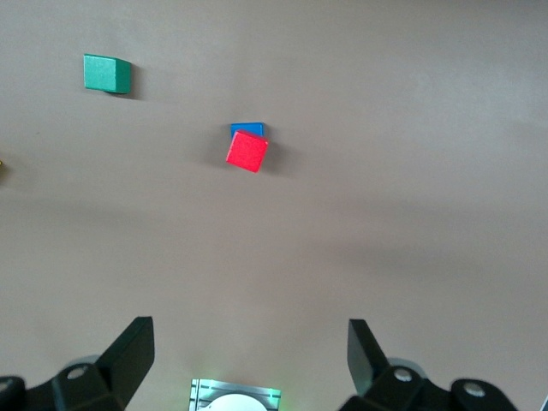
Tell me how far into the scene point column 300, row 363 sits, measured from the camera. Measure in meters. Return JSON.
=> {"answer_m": 0.701}
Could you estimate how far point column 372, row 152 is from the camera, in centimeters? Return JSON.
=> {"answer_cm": 57.6}
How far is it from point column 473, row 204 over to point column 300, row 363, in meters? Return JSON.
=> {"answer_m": 0.468}
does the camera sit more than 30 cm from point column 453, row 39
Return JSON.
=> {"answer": true}
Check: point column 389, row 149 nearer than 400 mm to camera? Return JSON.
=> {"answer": false}
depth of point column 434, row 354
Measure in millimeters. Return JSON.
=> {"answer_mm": 692}
